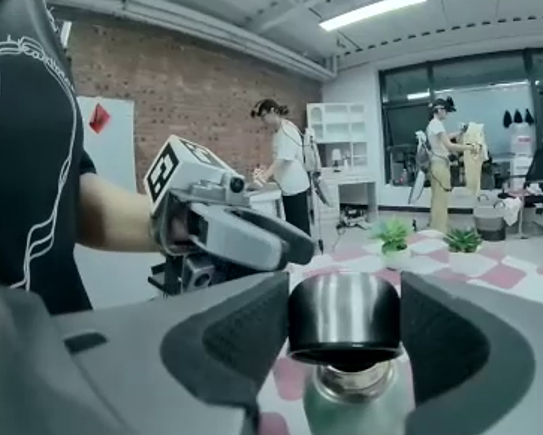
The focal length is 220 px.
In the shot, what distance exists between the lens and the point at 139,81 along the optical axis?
194.7 centimetres

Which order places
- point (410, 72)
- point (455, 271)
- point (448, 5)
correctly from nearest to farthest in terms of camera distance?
point (455, 271) → point (448, 5) → point (410, 72)

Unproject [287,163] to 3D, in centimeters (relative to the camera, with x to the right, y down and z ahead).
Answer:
(12.1, -42.6, 179.0)

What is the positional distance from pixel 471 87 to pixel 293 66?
2.865m

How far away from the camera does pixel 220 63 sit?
7.995ft

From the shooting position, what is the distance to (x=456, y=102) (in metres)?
2.365

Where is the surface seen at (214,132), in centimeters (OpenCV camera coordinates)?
(-70.3, -96.4, 260.7)

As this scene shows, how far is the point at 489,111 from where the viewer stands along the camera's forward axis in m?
2.036

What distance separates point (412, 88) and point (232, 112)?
2.917m

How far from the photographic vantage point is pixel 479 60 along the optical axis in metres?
1.860

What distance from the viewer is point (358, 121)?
3.204m

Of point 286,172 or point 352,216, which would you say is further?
point 352,216

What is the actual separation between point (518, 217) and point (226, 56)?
12.645 ft

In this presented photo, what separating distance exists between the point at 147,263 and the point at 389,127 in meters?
3.870

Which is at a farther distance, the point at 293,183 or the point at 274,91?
the point at 274,91

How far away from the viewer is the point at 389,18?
190.4cm

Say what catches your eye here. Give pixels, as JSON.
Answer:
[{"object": "steel lid", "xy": [341, 310]}]

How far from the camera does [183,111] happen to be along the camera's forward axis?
231.2 centimetres
